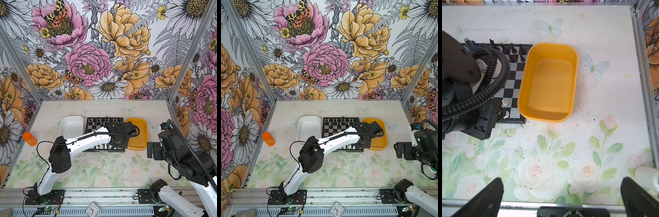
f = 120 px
> The gripper tips — how far from the empty yellow tray located at (547, 120), in m?
The gap from the gripper tips to the empty yellow tray located at (547, 120) is around 0.248 m.
